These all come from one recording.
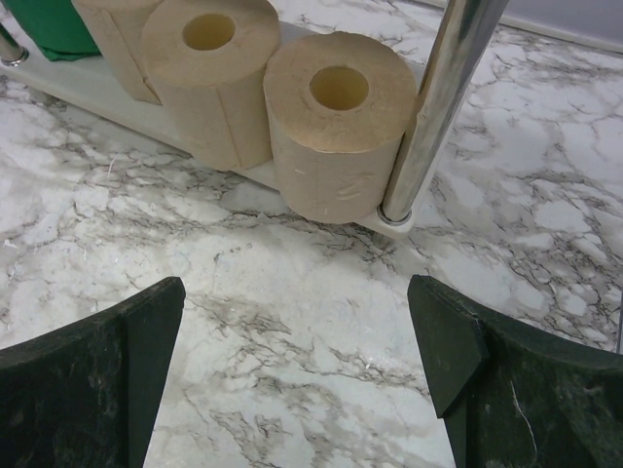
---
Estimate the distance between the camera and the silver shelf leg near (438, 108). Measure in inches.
around 8.3 inches

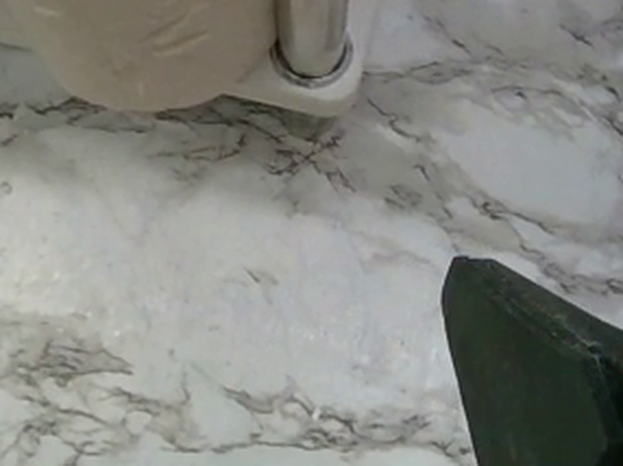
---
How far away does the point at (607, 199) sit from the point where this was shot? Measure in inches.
around 15.0 inches

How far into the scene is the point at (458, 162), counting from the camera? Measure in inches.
around 15.1 inches

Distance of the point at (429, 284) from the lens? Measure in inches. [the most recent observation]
around 14.6 inches

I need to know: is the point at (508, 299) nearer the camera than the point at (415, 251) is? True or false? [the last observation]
true

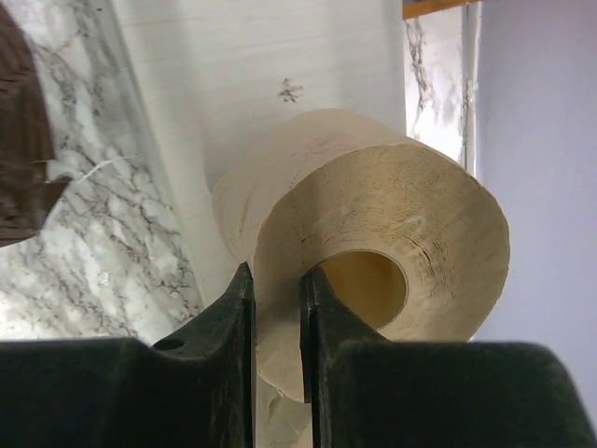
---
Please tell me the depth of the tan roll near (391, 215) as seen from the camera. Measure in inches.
around 5.1 inches

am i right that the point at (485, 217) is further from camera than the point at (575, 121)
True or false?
false

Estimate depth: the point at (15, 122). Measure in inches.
around 4.1 inches

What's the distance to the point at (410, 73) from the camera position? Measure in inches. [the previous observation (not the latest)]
around 15.5 inches

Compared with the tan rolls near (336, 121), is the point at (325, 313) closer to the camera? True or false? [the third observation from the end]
false

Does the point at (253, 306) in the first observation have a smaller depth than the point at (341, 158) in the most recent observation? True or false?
false

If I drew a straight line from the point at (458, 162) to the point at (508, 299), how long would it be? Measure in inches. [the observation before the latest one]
around 10.5 inches

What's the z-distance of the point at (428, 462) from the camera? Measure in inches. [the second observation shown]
around 13.9 inches

